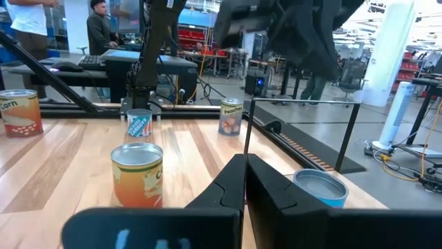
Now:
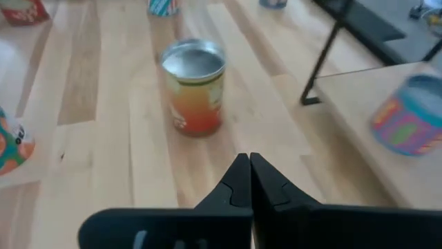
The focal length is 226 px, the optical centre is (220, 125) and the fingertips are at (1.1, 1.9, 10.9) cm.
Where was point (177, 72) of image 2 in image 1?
[119, 161]
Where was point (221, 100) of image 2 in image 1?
[159, 192]
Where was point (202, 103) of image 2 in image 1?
[138, 189]
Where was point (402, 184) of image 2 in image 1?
out of view
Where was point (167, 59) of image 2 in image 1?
[115, 152]
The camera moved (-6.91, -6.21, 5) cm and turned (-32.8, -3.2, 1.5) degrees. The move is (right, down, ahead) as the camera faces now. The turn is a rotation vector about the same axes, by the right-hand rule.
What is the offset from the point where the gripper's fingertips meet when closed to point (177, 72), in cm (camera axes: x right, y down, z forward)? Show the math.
In image 1: (119, 161)
Lens distortion: small
Without the rotation = (119, 161) rotated by (32.8, 3.2, -1.5) degrees = (126, 29)
Shift in x = 126 - 177 = -51 px
Pixels from centre = 126 - 220 = -94 px
Depth = (focal length * move right - pixels from centre * move ahead) / shift = (226 * (-6.91) - (-94) * 5) / (-51) = (-1561.66 - (-470)) / (-51) = -1091.66 / (-51) = 21.4 cm
Right of the camera = (x - centre x) * depth / focal length = (177 - 220) * 21.4 / 226 = -4.1 cm
Down from the camera = (y - centre y) * depth / focal length = (72 - 125) * 21.4 / 226 = -5.0 cm
From the fingertips = (right, down, depth) - fingertips = (-4.1, -5.0, 21.4) - (1.1, 1.9, 10.9) = (-5.2, -6.9, 10.5) cm
Is that point where the fingertips would close? no
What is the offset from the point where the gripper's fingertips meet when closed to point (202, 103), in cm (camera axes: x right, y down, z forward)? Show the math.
In image 1: (138, 189)
Lens distortion: small
Without the rotation = (138, 189) rotated by (32.8, 3.2, -1.5) degrees = (152, 58)
Shift in x = 152 - 202 = -50 px
Pixels from centre = 152 - 220 = -68 px
Depth = (focal length * move right - pixels from centre * move ahead) / shift = (226 * (-6.91) - (-68) * 5) / (-50) = (-1561.66 - (-340)) / (-50) = -1221.66 / (-50) = 24.4 cm
Right of the camera = (x - centre x) * depth / focal length = (202 - 220) * 24.4 / 226 = -1.9 cm
Down from the camera = (y - centre y) * depth / focal length = (103 - 125) * 24.4 / 226 = -2.4 cm
From the fingertips = (right, down, depth) - fingertips = (-1.9, -2.4, 24.4) - (1.1, 1.9, 10.9) = (-3.0, -4.3, 13.5) cm
Is that point where the fingertips would close? no
